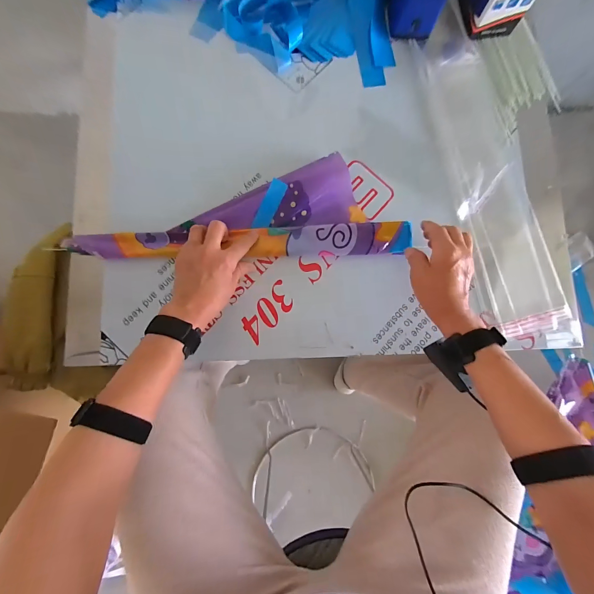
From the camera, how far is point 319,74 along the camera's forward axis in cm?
50.1

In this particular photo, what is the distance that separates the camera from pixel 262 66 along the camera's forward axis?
492 millimetres

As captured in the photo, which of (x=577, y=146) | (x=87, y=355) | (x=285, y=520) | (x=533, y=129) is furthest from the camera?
(x=577, y=146)

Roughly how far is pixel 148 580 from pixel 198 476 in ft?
0.368

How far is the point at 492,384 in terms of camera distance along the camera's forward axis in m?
0.307

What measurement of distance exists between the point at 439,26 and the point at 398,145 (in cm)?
26.7

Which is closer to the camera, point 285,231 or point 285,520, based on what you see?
point 285,231

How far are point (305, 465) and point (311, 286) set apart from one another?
63.6 centimetres

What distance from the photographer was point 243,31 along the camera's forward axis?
0.494m

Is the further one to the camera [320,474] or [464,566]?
[320,474]

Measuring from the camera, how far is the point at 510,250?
0.471 m

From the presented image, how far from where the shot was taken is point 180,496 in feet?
1.214

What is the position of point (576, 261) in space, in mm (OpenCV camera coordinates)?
(905, -115, 945)

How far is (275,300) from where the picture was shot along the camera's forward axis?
1.481 ft

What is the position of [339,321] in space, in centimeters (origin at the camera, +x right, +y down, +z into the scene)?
(6.6, 3.7, 44.9)

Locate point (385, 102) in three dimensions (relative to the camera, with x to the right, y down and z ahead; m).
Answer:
(0.151, -0.331, 0.498)

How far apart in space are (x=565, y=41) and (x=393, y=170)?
0.838m

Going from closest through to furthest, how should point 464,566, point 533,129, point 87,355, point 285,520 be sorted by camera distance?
point 464,566
point 87,355
point 533,129
point 285,520

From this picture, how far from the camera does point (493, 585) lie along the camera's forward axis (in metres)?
0.337

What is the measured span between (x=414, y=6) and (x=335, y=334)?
52.4cm

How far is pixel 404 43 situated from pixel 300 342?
0.547m

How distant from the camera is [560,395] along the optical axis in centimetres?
74.0

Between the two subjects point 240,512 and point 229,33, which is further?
point 229,33
